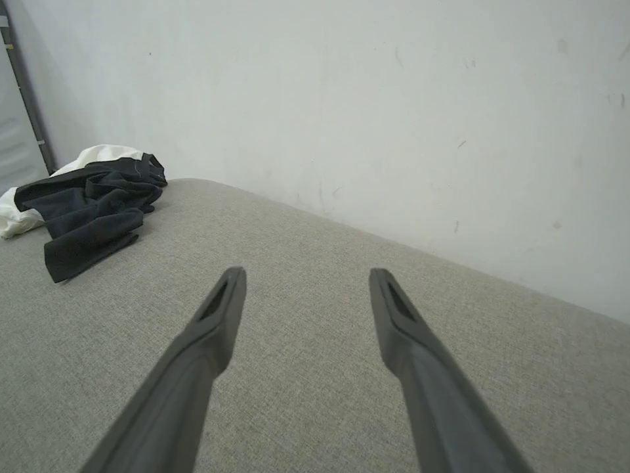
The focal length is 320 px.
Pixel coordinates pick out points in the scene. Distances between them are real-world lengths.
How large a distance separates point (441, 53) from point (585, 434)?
0.44 m

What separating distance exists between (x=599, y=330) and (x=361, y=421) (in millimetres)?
272

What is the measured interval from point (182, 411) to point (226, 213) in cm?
43.8

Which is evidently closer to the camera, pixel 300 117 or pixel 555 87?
pixel 555 87

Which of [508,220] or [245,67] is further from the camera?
[245,67]

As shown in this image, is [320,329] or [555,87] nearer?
[320,329]

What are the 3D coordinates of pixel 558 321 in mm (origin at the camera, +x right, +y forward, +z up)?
(245, 327, -86)

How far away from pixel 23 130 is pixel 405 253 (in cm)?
165.9

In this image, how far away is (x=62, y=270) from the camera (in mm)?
325

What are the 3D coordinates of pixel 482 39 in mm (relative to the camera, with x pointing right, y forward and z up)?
(208, 401, 245)

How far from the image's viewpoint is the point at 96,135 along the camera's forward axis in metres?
1.12

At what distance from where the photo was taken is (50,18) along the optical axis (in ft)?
3.25

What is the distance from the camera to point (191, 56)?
0.70 metres

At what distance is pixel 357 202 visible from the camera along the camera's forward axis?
609 millimetres

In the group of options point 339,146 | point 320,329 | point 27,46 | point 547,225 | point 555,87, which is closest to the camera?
point 320,329

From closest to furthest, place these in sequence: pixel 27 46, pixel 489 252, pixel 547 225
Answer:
pixel 547 225, pixel 489 252, pixel 27 46

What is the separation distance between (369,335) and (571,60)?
0.38 metres

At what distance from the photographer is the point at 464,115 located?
0.45 meters

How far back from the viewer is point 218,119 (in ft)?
2.41

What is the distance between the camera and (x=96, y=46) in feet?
2.94

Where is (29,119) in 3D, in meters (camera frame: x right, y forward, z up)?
(-1.200, 1.301, 0.493)

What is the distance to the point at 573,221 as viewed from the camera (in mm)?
423

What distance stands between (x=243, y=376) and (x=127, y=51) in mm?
937
